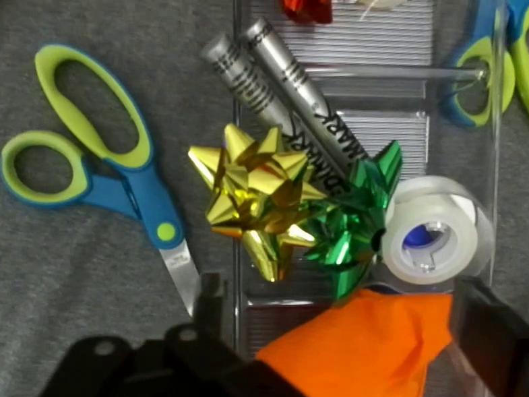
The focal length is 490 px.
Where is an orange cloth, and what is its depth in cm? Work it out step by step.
Pixel: (353, 358)
Edges: (263, 348), (443, 348)
Size in pixels = 443 - 263 = 180 px
Real size ≈ 8.2 cm
Distance = focal length · real size / size in pixels = 490 · 8.2 / 180 = 22.3 cm
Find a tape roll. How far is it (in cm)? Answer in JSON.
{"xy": [437, 238], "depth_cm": 23.8}
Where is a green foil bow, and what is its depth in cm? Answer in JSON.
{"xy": [348, 226], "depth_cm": 19.7}
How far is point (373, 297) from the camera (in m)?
0.228
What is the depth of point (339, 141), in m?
0.233
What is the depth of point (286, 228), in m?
0.203
